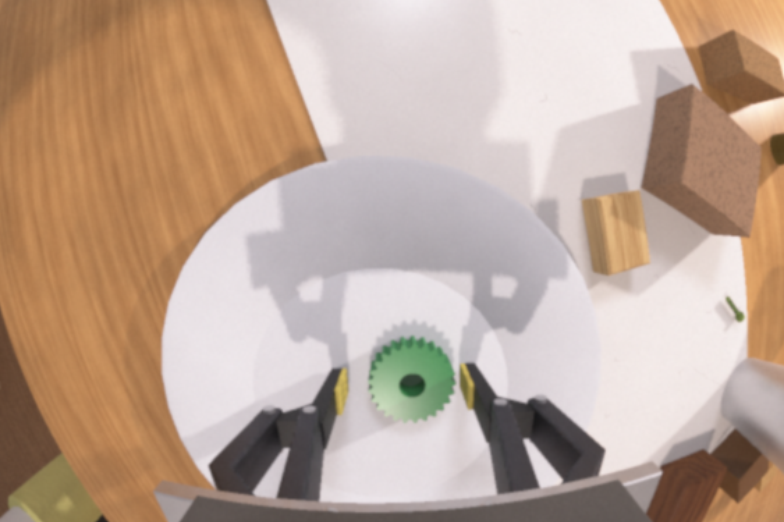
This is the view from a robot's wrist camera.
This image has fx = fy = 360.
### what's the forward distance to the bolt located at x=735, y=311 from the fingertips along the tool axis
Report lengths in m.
0.009 m from the fingertips.

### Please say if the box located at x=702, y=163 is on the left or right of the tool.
My answer: right.

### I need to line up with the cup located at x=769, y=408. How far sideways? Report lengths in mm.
It comes to 237 mm right.

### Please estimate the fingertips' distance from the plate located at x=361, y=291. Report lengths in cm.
Looks like 4.4 cm.

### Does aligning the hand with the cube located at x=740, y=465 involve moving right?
yes

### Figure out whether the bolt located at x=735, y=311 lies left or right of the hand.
I'm going with right.

